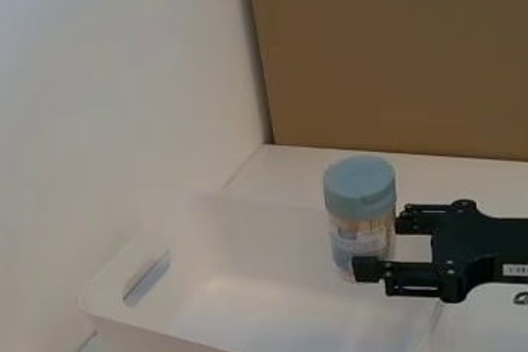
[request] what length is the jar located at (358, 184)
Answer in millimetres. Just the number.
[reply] 70
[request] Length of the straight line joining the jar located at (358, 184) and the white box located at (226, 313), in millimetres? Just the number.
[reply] 287
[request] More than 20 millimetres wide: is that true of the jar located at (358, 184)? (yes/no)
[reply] yes
